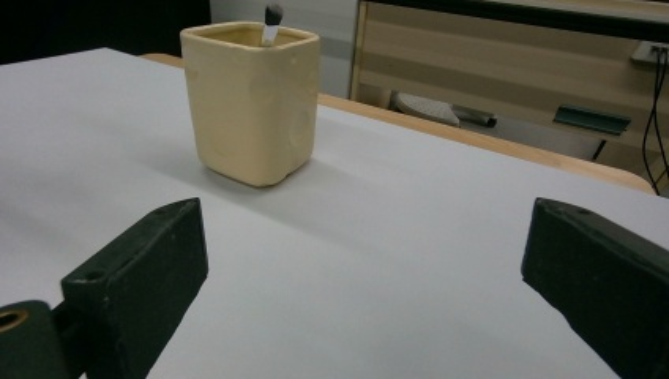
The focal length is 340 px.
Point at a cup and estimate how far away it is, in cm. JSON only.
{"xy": [250, 100], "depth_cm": 22.9}
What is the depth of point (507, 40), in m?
1.19
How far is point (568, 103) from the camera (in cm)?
120.5
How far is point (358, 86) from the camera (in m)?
1.54
